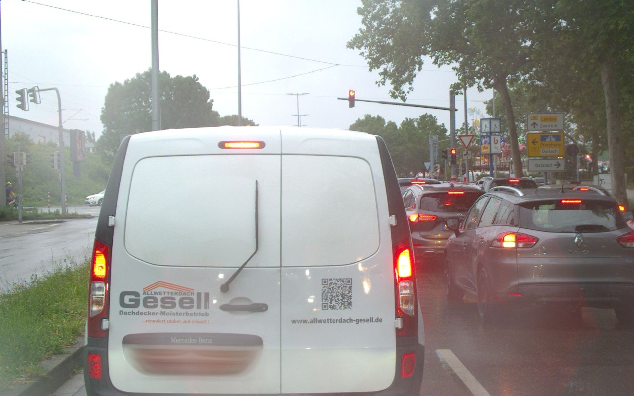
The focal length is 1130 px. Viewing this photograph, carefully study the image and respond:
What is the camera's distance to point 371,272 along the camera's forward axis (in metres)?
5.51

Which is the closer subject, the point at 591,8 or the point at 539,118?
the point at 591,8

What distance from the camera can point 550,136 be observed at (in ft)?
143

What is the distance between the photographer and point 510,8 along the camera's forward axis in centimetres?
3490

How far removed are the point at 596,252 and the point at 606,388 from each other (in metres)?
1.35

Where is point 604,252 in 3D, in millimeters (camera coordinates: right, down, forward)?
(2904, 585, 11336)

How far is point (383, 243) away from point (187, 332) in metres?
1.05

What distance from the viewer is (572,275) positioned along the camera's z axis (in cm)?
1133

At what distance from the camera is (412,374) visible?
5520 mm

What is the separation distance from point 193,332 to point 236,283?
1.03 ft

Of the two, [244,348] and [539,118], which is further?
[539,118]

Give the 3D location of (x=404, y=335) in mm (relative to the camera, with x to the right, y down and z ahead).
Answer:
(435, 688, 5521)

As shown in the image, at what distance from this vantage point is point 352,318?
5.48 m

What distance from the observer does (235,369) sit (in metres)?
5.45

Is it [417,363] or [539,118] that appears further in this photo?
[539,118]

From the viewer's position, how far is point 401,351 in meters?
5.50

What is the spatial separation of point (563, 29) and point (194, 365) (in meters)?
34.4

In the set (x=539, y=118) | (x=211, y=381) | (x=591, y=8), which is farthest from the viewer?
(x=539, y=118)

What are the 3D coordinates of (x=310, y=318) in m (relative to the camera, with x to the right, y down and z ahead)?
(-0.02, 0.60, 5.50)

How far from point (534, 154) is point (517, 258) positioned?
3255 cm

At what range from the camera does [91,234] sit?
5553mm

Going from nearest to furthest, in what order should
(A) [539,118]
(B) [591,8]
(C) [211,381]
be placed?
(C) [211,381] → (B) [591,8] → (A) [539,118]

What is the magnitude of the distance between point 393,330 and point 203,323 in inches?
36.4
